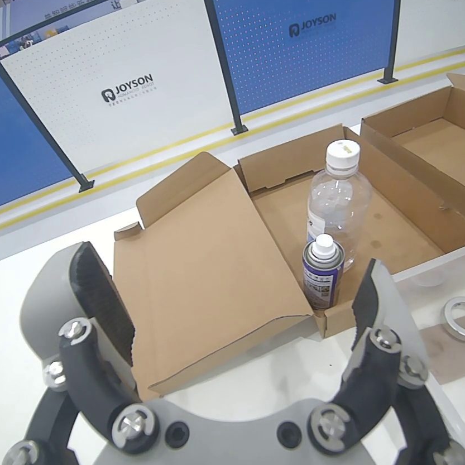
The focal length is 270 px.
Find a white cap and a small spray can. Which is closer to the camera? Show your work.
White cap: pixel (343, 153), depth: about 24.5 cm
Small spray can: pixel (324, 258), depth: about 27.5 cm
Depths: 24.5 < 27.5
Closer to the camera: white cap
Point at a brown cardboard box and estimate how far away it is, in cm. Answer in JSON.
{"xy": [209, 278], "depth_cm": 37.0}
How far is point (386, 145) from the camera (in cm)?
44.6
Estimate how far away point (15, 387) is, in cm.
37.4
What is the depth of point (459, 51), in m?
2.428
